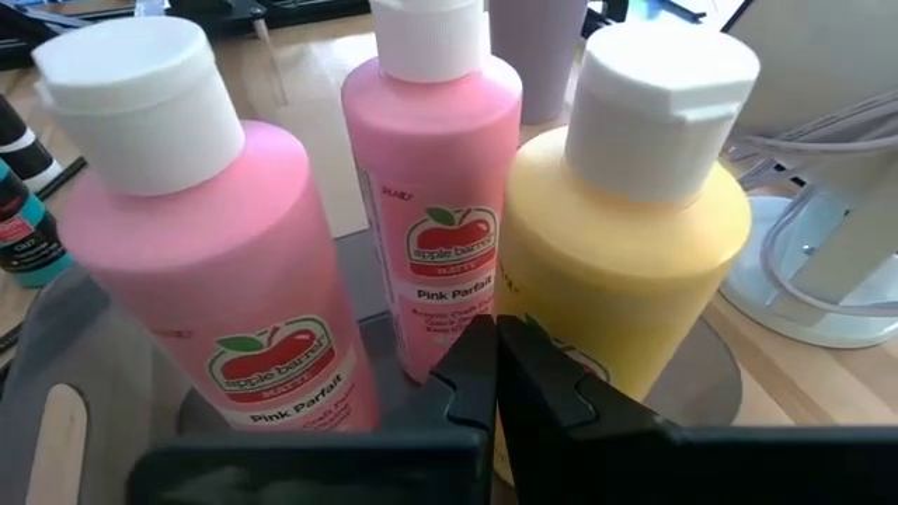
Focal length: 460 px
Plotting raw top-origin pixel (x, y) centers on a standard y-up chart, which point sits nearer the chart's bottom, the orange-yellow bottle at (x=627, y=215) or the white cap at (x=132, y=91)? the white cap
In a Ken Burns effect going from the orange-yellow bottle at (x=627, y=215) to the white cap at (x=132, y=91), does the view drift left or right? left
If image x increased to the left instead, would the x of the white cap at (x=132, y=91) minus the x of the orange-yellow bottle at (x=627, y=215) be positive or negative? positive
